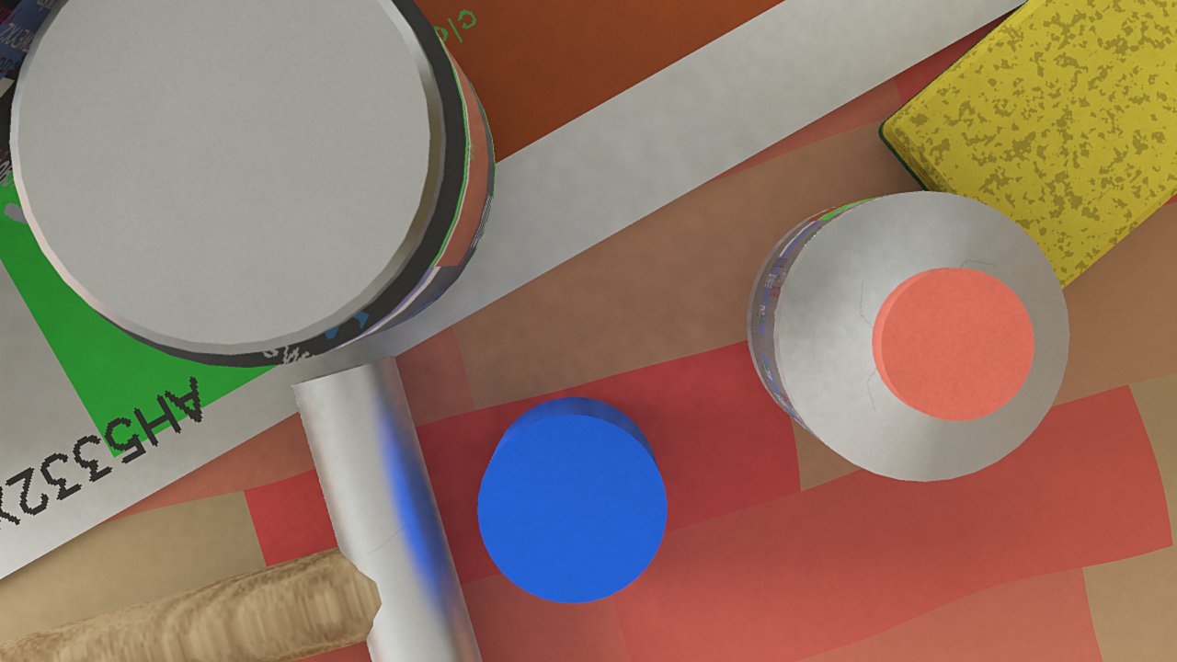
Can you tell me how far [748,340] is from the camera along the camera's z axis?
0.52 metres

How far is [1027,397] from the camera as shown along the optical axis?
42.0cm

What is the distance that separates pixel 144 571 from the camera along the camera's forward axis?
1.710 ft

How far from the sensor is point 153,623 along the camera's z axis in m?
0.50

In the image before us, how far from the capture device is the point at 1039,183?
492mm

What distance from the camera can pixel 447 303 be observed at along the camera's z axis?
0.52 metres

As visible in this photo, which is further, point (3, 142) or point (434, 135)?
point (3, 142)

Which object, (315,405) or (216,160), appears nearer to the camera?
(216,160)

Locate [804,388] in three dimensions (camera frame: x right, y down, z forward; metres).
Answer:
(0.046, 0.012, 0.427)

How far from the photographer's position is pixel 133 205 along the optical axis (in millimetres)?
366

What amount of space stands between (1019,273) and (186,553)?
23.1 centimetres

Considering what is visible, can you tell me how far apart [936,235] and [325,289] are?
131 mm

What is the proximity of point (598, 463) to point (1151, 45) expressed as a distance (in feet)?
0.56

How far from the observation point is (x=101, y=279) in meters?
0.37

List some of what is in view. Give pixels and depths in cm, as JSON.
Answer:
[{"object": "bottle", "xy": [910, 333], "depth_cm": 39.2}]

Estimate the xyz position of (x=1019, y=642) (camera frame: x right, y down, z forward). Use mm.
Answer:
(112, 81, 522)

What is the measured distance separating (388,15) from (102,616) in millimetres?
209

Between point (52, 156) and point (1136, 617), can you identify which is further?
point (1136, 617)
